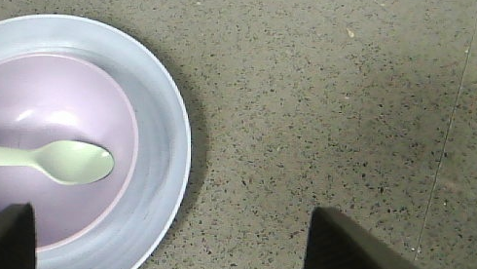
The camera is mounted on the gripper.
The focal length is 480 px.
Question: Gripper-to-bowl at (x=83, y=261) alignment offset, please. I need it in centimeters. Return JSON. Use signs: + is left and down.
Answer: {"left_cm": 6.0, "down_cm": 13.1}

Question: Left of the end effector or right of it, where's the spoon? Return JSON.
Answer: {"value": "left"}

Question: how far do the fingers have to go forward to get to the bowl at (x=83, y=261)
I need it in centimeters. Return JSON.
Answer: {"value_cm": 16.0}

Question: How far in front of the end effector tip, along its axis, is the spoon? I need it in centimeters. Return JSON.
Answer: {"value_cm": 19.9}

